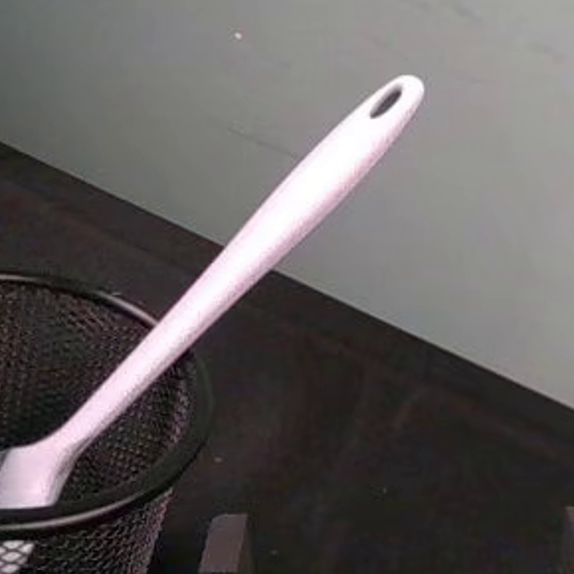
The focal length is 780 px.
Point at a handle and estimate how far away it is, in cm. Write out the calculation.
Location: (329, 173)
Endpoints: (49, 453), (420, 82)
Size in the image = sqrt((420 - 49)**2 + (453 - 82)**2) = 525 px
Real size ~ 13.0 cm
Depth = focal length * real size / size in the image = 780 * 13.0 / 525 = 19.3 cm
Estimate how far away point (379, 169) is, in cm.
73.5
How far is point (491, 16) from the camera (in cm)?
65.2
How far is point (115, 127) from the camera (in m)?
0.81
